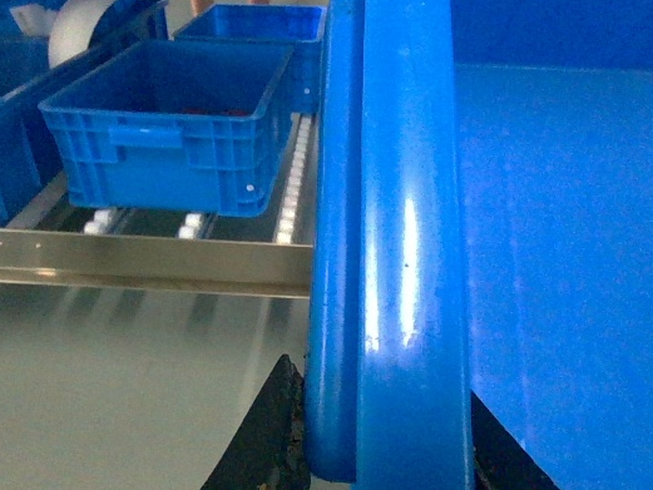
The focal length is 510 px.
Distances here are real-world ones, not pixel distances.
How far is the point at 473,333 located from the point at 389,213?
16.2 centimetres

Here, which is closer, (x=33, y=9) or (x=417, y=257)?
(x=417, y=257)

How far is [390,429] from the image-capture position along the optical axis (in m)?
0.070

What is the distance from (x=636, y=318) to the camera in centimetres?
23.7

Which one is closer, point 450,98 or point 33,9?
point 450,98

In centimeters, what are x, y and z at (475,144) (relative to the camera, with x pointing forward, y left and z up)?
(27.3, -8.0, 5.4)

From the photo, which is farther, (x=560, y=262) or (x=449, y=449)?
(x=560, y=262)

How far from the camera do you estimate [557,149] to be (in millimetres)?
271

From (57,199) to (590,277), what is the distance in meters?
0.779

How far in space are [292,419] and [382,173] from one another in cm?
4.2

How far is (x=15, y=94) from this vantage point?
74.7 centimetres

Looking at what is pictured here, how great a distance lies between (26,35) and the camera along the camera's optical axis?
1.074 meters

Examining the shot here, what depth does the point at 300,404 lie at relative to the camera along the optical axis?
3.25 inches

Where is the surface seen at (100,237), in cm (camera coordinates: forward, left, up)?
(71.7, 32.1, 1.1)

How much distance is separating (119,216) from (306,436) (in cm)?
82.5

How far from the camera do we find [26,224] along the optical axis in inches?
28.98

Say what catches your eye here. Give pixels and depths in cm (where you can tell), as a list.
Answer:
- shelf (108, 260): 74.2 cm
- smaller blue crate (171, 120)

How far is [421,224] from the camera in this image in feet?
0.262
